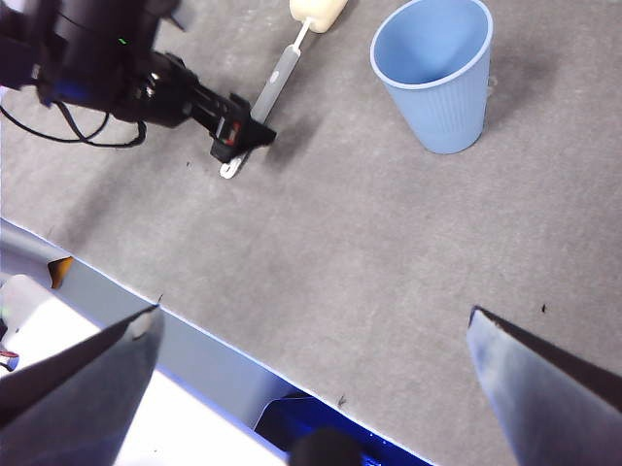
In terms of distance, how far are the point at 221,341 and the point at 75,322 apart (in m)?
0.184

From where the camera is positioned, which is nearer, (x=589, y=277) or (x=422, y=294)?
(x=589, y=277)

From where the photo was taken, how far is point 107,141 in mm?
583

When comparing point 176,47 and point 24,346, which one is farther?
point 176,47

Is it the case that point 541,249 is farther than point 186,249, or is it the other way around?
point 186,249

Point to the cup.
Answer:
(437, 79)

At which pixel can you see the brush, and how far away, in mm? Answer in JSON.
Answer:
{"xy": [278, 83], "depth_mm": 480}

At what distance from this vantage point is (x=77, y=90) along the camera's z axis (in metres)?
0.318

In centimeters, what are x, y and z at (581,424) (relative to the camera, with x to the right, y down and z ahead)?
(5.1, 3.8, 8.5)

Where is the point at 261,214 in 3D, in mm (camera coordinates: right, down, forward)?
(-57, -18, 438)

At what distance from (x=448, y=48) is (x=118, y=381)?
337mm

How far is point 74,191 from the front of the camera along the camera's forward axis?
571mm

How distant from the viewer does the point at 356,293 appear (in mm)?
367

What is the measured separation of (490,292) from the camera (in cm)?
32.6

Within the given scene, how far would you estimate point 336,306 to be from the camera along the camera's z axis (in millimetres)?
369

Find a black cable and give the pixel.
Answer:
(74, 127)

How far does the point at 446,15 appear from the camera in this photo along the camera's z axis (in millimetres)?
319

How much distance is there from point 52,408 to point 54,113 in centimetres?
71.0

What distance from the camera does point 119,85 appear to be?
332 mm

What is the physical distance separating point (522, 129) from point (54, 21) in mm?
357
